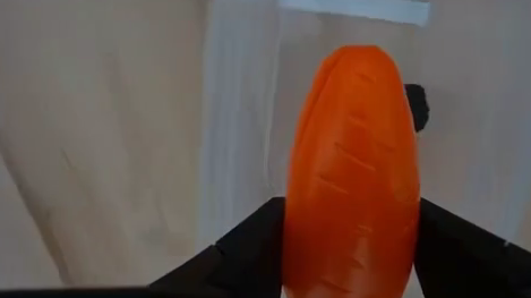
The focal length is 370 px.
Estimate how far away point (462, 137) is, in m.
0.222
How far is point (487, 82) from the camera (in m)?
0.217
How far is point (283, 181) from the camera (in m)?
0.215
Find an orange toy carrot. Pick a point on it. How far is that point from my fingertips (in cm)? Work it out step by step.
Where the fingertips would meet: at (349, 219), depth ≈ 11.0 cm
Orange toy carrot: at (352, 175), depth ≈ 8.6 cm
Forward = object depth − fingertip depth = 8.6 − 11.0 = -2.4 cm
Right of the fingertips ≈ -0.1 cm
Down from the fingertips ≈ -1.4 cm
Distance = √(forward² + right² + down²) = √((-2.4)² + (-0.1)² + (-1.4)²) = 2.8 cm
